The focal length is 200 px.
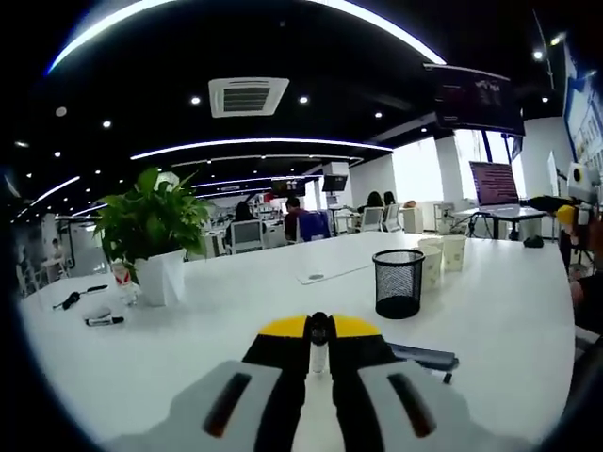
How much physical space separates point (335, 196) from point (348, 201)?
1.87m

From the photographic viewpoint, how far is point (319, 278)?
1.704 ft

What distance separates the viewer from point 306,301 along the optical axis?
389 millimetres

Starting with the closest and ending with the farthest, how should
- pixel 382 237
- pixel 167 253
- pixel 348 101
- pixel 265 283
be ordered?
pixel 167 253 < pixel 265 283 < pixel 382 237 < pixel 348 101

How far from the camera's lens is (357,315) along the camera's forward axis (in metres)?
0.31

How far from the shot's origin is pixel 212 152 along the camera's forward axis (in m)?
4.25

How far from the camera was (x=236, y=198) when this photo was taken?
17.625 ft

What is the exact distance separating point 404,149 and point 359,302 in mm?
5760

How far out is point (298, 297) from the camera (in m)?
0.41

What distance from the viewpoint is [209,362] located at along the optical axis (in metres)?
0.20

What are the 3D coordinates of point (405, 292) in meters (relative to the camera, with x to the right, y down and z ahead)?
(0.137, 0.096, 0.268)

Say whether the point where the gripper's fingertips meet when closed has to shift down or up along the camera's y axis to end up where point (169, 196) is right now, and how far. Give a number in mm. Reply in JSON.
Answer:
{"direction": "up", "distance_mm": 129}

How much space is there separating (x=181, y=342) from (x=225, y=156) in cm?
546.2

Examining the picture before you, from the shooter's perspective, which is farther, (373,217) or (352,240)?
(373,217)

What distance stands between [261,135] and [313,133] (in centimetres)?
129.8

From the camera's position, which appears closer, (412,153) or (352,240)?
(352,240)

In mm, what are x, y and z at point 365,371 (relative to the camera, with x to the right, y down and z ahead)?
(17, 49, 53)

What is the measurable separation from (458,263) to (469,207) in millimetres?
4453

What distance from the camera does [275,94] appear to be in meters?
2.09

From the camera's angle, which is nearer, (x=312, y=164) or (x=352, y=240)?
(x=352, y=240)

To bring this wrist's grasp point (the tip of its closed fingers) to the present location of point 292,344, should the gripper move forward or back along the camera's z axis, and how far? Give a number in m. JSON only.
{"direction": "back", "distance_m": 0.048}

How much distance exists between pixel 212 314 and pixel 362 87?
3.43m

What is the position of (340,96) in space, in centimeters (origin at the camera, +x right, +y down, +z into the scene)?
(44.0, -226.2, 283.4)

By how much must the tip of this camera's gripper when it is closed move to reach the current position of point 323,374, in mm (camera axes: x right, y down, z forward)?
(13, 117, 59)

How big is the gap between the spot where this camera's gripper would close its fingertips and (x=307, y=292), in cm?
32.8

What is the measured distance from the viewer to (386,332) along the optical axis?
24.7cm

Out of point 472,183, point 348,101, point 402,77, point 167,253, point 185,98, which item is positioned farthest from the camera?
point 472,183
